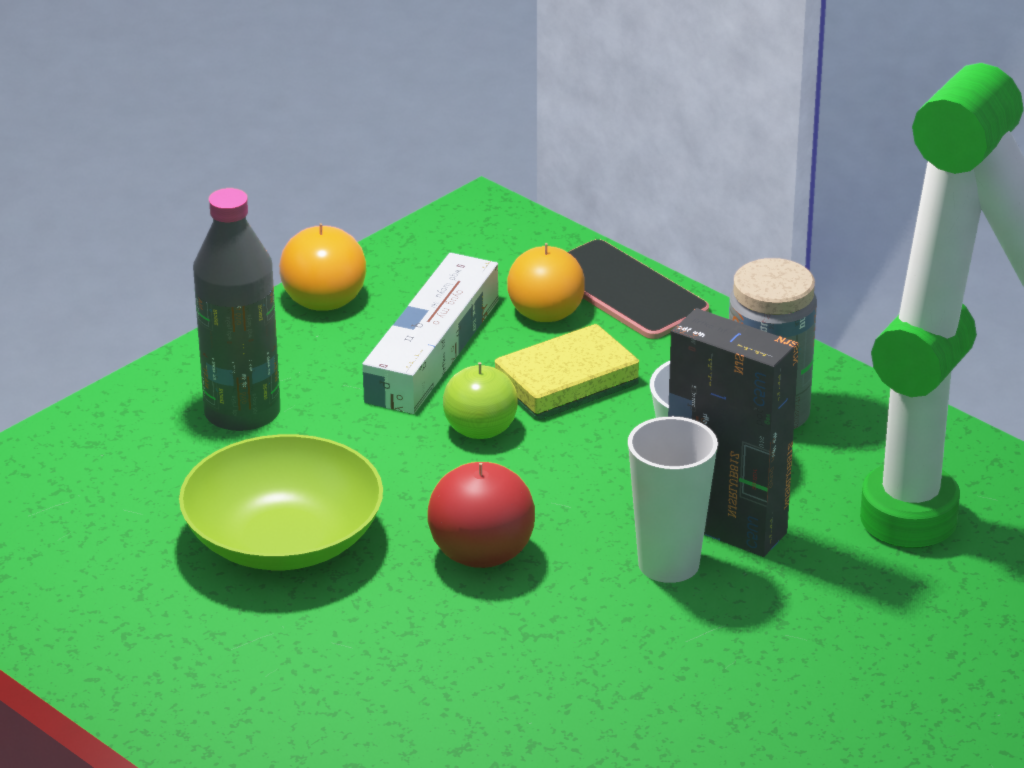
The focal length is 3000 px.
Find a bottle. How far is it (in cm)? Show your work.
Pixel: (236, 319)
Edges: (196, 312), (274, 307)
Apparent size = √((274 - 196)² + (312 - 307)²) = 78 px
True size ≈ 6.3 cm
Depth = focal length × true size / apparent size = 3000 × 6.3 / 78 = 242.3 cm
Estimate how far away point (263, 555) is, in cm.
224.8
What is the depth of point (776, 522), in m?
2.31
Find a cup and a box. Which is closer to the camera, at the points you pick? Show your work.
Cup: at (671, 494), depth ≈ 223.0 cm
Box: at (430, 333), depth ≈ 249.8 cm
Comparison: 223.0 < 249.8
Closer to the camera: cup
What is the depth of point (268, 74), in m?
4.84
